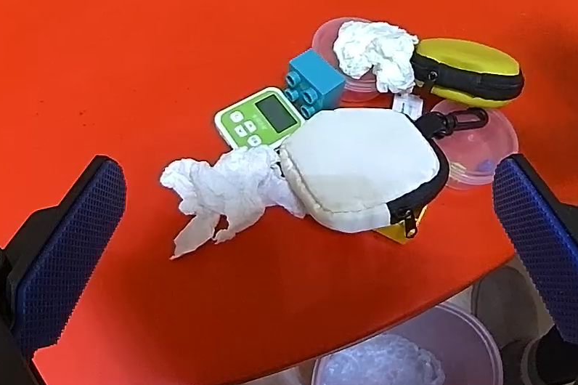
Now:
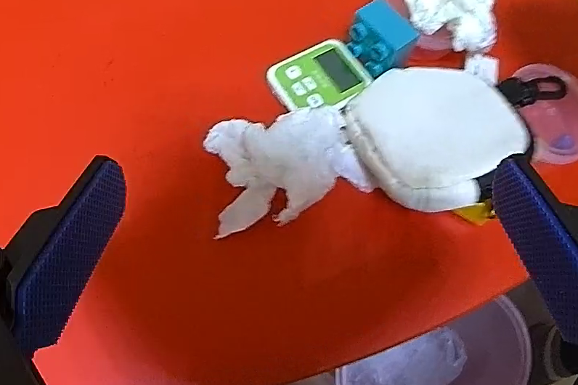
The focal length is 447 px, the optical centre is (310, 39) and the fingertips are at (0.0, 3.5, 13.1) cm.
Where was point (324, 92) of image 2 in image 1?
[262, 133]
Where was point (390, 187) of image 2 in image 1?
[315, 212]
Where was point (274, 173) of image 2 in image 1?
[216, 203]
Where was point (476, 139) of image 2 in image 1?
[394, 168]
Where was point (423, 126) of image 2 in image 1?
[346, 158]
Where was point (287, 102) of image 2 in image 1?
[231, 142]
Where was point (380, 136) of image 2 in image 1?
[306, 169]
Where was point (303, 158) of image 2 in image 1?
[240, 190]
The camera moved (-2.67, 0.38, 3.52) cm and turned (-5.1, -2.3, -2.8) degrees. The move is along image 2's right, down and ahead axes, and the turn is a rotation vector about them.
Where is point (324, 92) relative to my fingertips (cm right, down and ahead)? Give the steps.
Match in image 1: (262, 133)
Lens distortion: small
Without the rotation = (262, 133) rotated by (5.1, 2.3, 2.8) degrees = (277, 90)
Parallax in x = 277 − 324 = -47 px
Pixels from centre = 277 − 310 = -33 px
Depth = (focal length × move right − pixels from centre × move ahead) ÷ parallax = (447 × (-2.67) − (-33) × 3.52) ÷ (-47) = (-1193.49 − (-116.16)) ÷ (-47) = -1077.33 ÷ (-47) = 22.9 cm
Right of the camera = (x − centre x) × depth ÷ focal length = (324 − 310) × 22.9 ÷ 447 = 0.7 cm
Down from the camera = (y − centre y) × depth ÷ focal length = (92 − 39) × 22.9 ÷ 447 = 2.7 cm
From the fingertips = (right, down, depth) − fingertips = (0.7, 2.7, 22.9) − (0.0, 3.5, 13.1) = (0.7, -0.8, 9.8) cm
If I closed now, would that point be between the fingertips? no
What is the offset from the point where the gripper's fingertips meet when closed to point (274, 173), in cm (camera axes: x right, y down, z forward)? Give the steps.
Match in image 1: (216, 203)
Lens distortion: too large to triangulate
Depth by eye ≈ 18.3 cm
Right of the camera ≈ -1.5 cm
Down from the camera ≈ 5.7 cm
From the fingertips = (right, down, depth) − fingertips = (-1.5, 5.7, 18.3) − (0.0, 3.5, 13.1) = (-1.5, 2.2, 5.2) cm
If I closed now, would that point be between the fingertips? no
